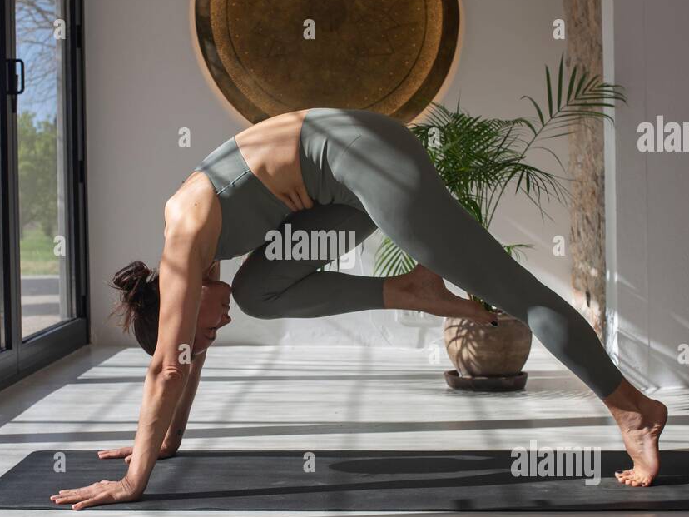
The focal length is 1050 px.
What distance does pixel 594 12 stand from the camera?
4.83 m

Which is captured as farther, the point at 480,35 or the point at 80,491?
the point at 480,35

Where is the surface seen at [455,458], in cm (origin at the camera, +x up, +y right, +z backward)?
(-60, 33, -315)

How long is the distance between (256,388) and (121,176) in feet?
6.11

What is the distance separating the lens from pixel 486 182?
177 inches

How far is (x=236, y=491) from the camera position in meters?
2.75

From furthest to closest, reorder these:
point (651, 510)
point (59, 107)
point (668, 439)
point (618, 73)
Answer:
point (59, 107) → point (618, 73) → point (668, 439) → point (651, 510)

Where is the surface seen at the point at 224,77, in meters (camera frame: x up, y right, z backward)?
(0.97, -0.65, -5.66)

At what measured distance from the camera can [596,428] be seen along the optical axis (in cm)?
362

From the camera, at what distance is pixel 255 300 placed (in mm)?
2981

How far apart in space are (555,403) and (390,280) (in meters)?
1.38

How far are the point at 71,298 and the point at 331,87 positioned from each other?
70.6 inches

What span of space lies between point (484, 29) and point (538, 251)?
3.98ft

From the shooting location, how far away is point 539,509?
2598mm

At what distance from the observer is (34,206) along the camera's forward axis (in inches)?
195

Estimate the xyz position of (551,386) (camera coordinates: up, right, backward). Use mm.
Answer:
(-550, 886, -4526)

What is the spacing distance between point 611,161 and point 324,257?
1886 mm

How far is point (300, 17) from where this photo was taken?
5.60m

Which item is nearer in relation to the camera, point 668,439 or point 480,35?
point 668,439

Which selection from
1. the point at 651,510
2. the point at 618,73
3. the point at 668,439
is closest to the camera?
the point at 651,510

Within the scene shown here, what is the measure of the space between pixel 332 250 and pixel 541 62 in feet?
9.88

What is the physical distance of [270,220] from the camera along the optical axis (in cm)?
271

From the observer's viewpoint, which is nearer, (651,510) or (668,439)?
(651,510)
